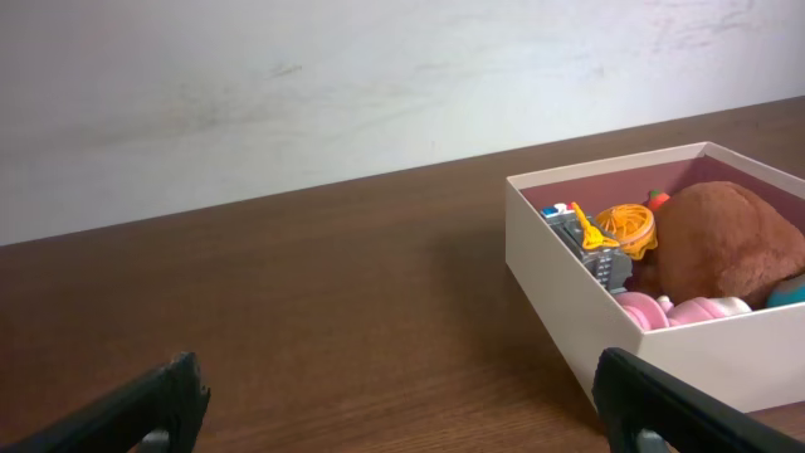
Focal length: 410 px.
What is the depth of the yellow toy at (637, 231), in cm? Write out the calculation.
Actual span ≈ 4.4 cm
Endpoints: (614, 207), (653, 248)
Span in the image = sqrt((653 - 614)^2 + (248 - 207)^2) = 57 px
Depth = focal length * actual span / span in the image = 410 * 4.4 / 57 = 31.6 cm
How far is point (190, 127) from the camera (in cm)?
55.6
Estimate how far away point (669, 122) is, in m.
0.656
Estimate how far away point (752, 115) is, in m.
0.636
